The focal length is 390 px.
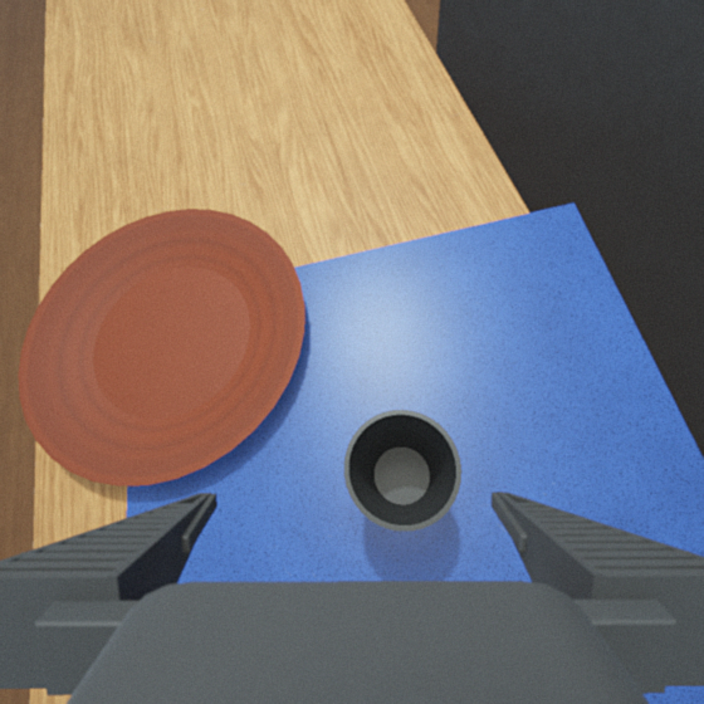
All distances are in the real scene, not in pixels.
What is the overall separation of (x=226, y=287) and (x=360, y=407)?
0.588 ft

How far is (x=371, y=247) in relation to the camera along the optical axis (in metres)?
0.389

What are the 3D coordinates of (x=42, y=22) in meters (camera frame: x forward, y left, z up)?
(1.960, 1.550, 1.650)

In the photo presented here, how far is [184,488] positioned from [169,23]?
64.8 centimetres

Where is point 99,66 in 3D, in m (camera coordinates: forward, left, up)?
(0.549, 0.353, 0.401)

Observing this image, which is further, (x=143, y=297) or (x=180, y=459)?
(x=143, y=297)

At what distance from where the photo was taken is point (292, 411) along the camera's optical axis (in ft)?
1.105

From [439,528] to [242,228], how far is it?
322 mm

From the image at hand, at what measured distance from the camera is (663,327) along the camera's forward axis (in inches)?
26.44

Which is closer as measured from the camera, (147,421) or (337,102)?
(147,421)

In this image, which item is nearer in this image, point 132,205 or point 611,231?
point 132,205

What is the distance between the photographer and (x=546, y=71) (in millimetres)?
758

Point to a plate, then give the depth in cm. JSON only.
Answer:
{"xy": [161, 347], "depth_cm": 37.0}

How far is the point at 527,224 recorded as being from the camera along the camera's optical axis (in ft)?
1.228

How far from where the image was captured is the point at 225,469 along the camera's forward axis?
12.84 inches

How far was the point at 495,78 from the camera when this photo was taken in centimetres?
93.4

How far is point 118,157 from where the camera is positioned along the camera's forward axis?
18.84 inches

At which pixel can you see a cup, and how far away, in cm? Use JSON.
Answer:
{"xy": [402, 470], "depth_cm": 30.5}

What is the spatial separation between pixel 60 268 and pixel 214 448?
0.953 ft
